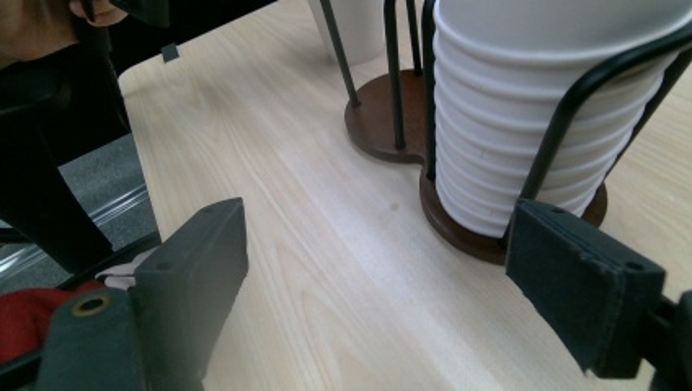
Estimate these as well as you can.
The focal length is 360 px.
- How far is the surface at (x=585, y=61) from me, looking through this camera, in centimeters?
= 10.8
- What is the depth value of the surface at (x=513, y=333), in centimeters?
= 17.8
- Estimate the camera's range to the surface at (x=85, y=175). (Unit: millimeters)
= 1445
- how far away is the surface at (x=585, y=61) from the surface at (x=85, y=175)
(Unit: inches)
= 69.2
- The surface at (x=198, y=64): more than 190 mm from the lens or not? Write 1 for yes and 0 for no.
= 1
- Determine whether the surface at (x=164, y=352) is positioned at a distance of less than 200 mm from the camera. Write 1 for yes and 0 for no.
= 1
